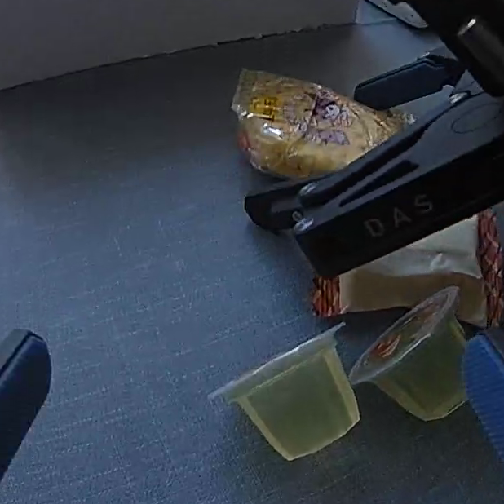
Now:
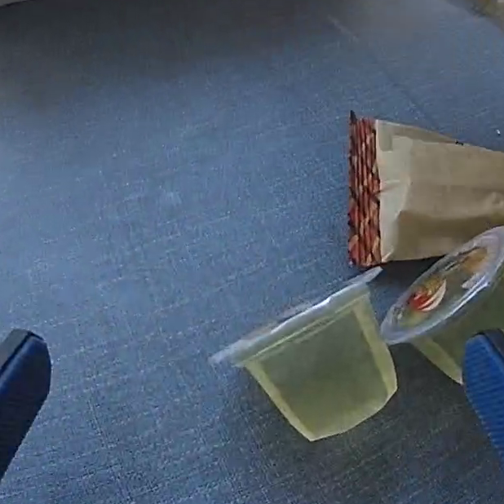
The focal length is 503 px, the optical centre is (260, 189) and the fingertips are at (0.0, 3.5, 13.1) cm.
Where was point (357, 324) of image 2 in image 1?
[326, 367]
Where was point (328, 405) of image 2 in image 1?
[303, 433]
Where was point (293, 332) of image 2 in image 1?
[275, 373]
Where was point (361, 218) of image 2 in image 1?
[325, 277]
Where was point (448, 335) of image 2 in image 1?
[404, 375]
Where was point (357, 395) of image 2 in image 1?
[327, 425]
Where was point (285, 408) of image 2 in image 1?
[268, 435]
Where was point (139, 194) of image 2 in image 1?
[149, 262]
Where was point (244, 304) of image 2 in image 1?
[237, 352]
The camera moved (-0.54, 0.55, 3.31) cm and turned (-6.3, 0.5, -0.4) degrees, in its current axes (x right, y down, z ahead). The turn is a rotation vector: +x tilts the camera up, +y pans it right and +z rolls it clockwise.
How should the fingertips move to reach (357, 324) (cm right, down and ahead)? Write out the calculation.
Same point in image 1: (326, 367)
Lens distortion: small
With the camera's turn undone = (326, 367) rotated by (6.3, -0.5, 0.4) degrees = (318, 307)
Disparity in x = 318 − 357 = -39 px
Pixels from centre = 318 − 260 = 58 px
Depth = (focal length × move right − pixels from centre × move ahead) ÷ disparity = (503 × (-0.54) − 58 × 3.31) ÷ (-39) = (-271.62 − 191.98) ÷ (-39) = -463.6 ÷ (-39) = 11.9 cm
Right of the camera = (x − centre x) × depth ÷ focal length = (357 − 260) × 11.9 ÷ 503 = 2.3 cm
Down from the camera = (y − centre y) × depth ÷ focal length = (324 − 189) × 11.9 ÷ 503 = 3.2 cm
From the fingertips = (right, down, depth) − fingertips = (2.3, 3.2, 11.9) − (0.0, 3.5, 13.1) = (2.3, -0.3, -1.2) cm
Between the fingers? maybe
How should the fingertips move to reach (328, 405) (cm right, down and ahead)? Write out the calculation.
Same point in image 1: (303, 433)
Lens distortion: too large to triangulate
Estimated depth ≈ 11.3 cm
Right of the camera ≈ 1.6 cm
Down from the camera ≈ 5.2 cm
From the fingertips = (right, down, depth) − fingertips = (1.6, 5.2, 11.3) − (0.0, 3.5, 13.1) = (1.6, 1.7, -1.8) cm
Between the fingers? maybe
